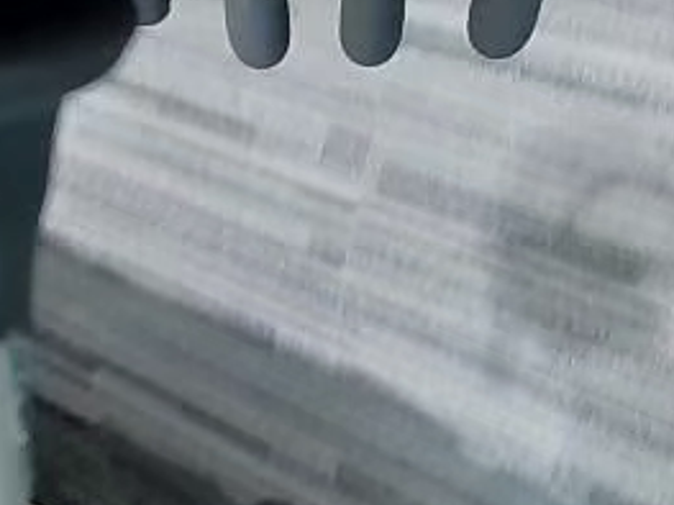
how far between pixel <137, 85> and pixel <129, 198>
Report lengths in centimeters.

12.4 cm

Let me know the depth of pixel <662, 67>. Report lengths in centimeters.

56.8 cm

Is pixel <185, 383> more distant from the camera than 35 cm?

yep

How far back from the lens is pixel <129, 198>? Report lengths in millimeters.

851 mm

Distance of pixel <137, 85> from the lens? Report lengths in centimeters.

81.7 cm

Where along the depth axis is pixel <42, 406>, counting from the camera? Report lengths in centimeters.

100.9 cm

